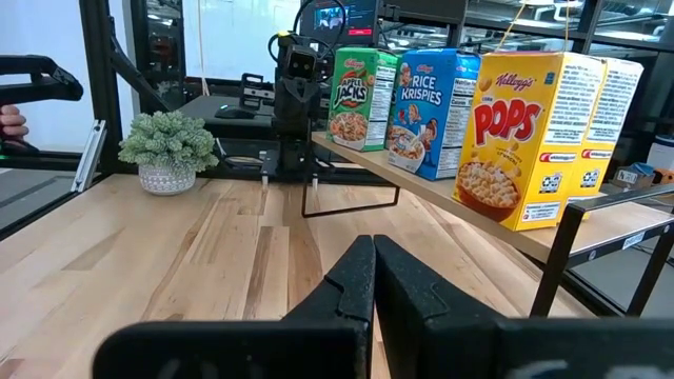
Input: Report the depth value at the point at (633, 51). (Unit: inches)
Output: 99
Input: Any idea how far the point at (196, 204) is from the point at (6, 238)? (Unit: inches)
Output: 9
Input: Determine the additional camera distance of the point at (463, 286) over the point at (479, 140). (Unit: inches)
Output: 7
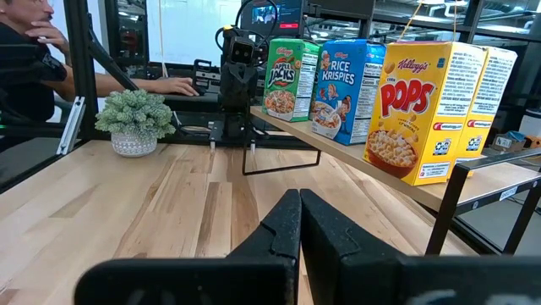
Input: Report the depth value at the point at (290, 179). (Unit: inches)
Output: 23
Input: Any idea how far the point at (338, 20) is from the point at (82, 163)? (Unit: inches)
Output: 47
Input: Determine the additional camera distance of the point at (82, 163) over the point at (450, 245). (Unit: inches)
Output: 6
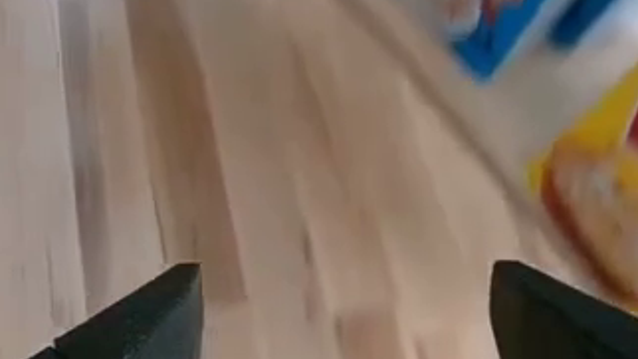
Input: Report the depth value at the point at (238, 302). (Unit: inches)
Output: 14
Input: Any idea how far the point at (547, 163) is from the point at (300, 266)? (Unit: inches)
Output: 7
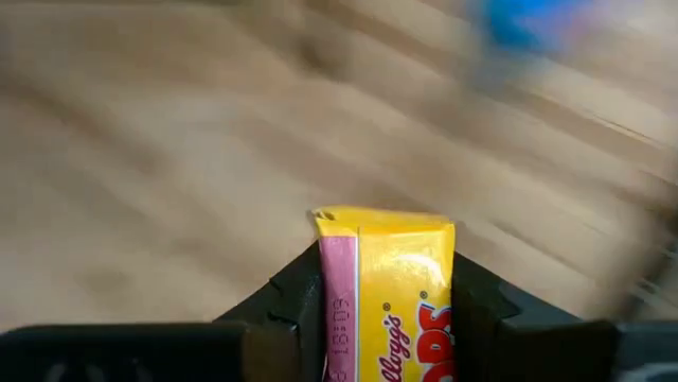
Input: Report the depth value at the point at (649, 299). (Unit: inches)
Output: 10
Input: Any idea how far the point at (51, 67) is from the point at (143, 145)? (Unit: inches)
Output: 6
